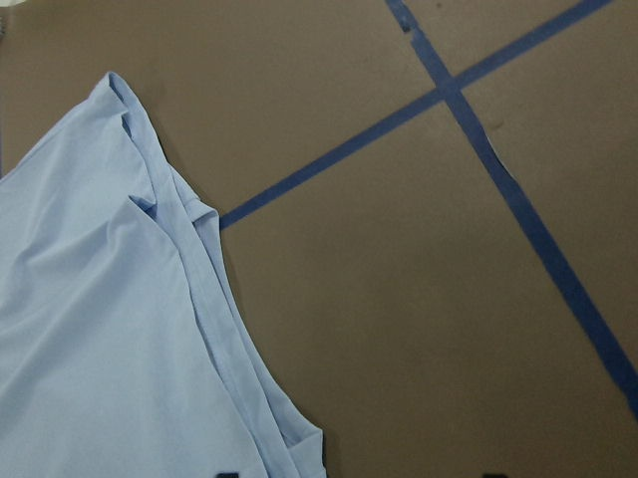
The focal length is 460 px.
Question: is the camera less than 500 millimeters away from pixel [189, 210]
Return a boolean.
Answer: True

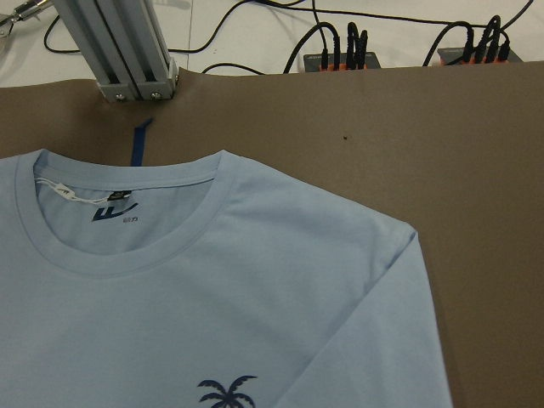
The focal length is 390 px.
Question: is the camera less than 800 millimeters away from pixel [443, 142]
Return a boolean.
Answer: True

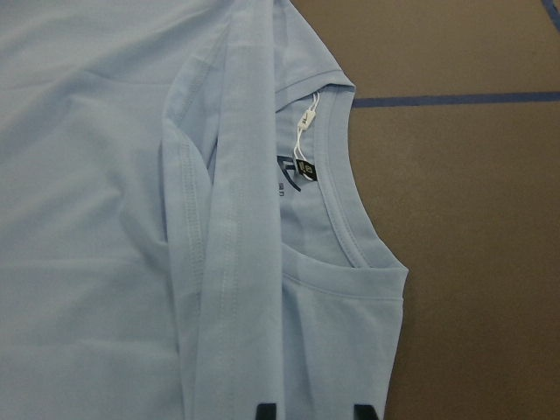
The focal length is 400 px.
Question: is the camera less than 130 millimeters away from pixel [240, 121]
Return a boolean.
Answer: False

